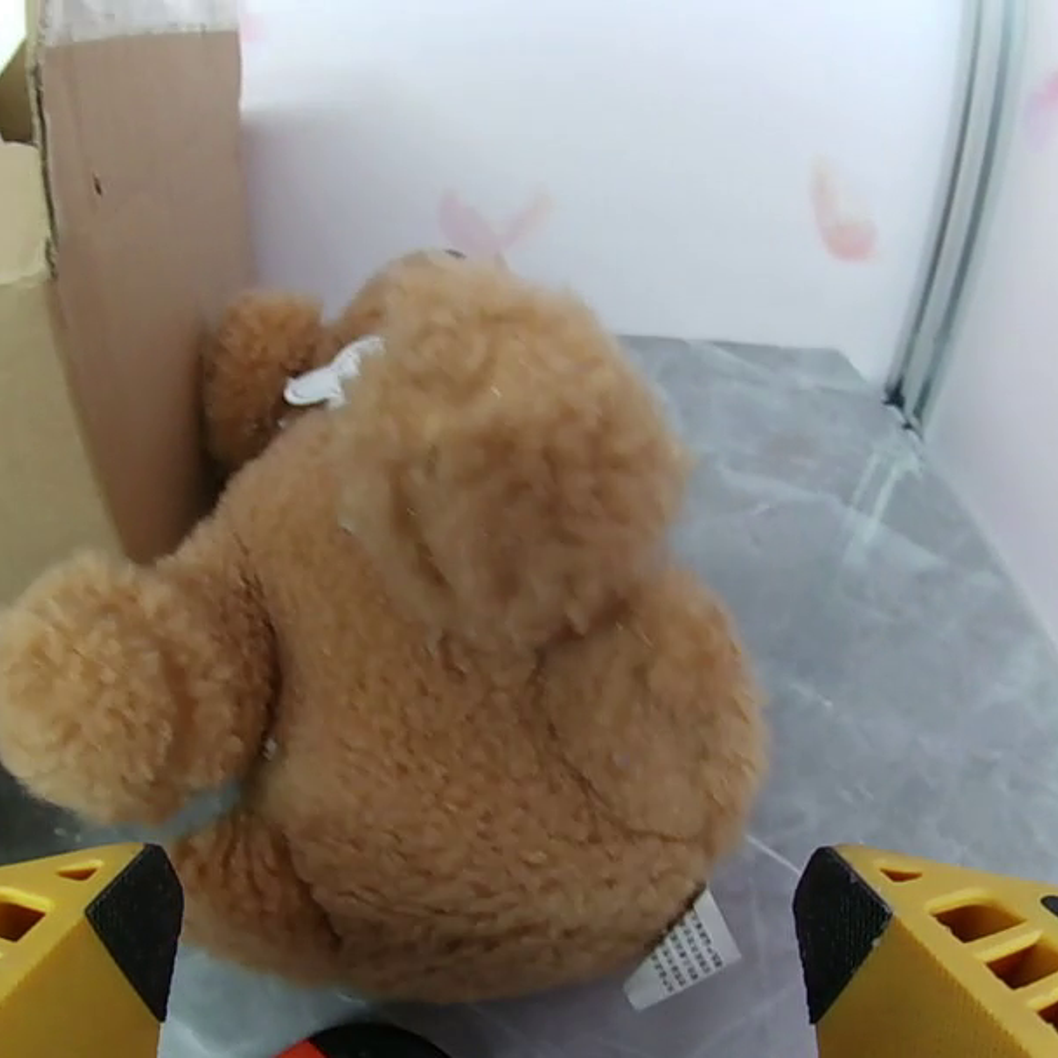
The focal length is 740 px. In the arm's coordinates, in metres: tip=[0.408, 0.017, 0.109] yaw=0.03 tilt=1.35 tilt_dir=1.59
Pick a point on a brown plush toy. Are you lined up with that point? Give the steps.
Brown plush toy: at (566, 796)
Where the gripper would land if lowered straight down: (487, 982)
Error right in the image ≈ 0.012 m
Error up in the image ≈ 0.024 m
Image right, in the arm's axes = (cos(yaw), sin(yaw)) = (cos(0.03), sin(0.03)) = (1.000, 0.030)
Image up, in the arm's axes = (-sin(yaw), cos(yaw)) = (-0.030, 1.000)
Move = error right · image right + error up · image up = 0.012 · (1.000, 0.030) + 0.024 · (-0.030, 1.000) = (0.011, 0.024) m
Target = tip + move = (0.408, 0.017) + (0.011, 0.024) = (0.419, 0.041) m
Distance to move = √(0.011² + 0.024²) = 0.026 m
Lined up (within 0.02 m)? 0.026 ≥ 0.02, so no
